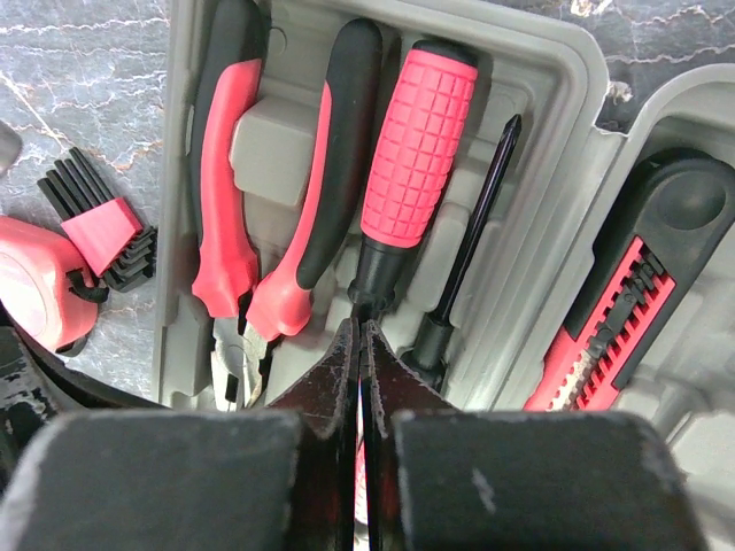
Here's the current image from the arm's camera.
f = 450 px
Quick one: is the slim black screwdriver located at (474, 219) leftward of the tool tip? No
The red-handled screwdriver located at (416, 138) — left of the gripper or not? No
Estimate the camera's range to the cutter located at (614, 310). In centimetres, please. 12.9
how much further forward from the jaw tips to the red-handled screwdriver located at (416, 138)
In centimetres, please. 2.4
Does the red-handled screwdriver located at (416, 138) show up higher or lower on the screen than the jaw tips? Higher
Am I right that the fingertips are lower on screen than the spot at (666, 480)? No
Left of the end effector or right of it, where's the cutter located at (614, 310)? right
